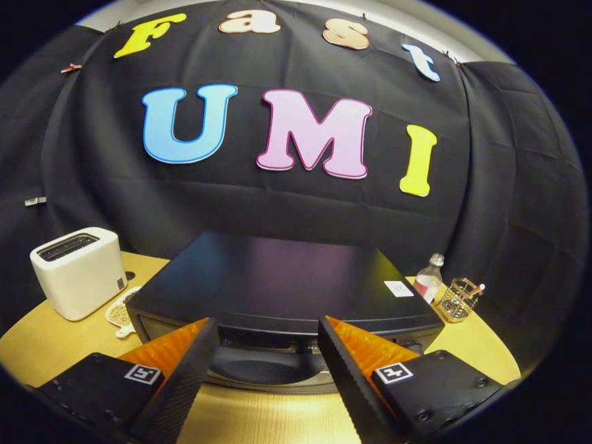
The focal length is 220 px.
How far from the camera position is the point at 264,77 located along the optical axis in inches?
22.37

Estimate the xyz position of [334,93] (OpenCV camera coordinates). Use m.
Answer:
(0.142, -0.486, 0.611)

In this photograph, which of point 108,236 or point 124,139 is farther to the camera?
point 124,139

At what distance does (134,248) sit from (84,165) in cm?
43.2

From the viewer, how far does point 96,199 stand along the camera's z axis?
55.9cm

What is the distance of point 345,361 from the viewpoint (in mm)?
83

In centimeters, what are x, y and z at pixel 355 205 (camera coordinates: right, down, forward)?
(20.1, -6.5, 72.1)

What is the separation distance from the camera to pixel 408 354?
0.081m

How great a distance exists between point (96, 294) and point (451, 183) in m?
1.245

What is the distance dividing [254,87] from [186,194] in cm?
45.8

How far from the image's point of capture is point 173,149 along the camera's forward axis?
58.8 centimetres

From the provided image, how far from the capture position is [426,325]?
6.71 inches

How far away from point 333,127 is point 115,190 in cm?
77.6

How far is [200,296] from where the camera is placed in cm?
18.4

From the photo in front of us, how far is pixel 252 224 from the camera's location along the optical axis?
69.0 centimetres

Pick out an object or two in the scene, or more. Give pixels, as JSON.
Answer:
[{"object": "bench", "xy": [241, 429]}]

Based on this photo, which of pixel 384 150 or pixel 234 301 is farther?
pixel 384 150

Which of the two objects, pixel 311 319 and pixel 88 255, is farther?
pixel 88 255
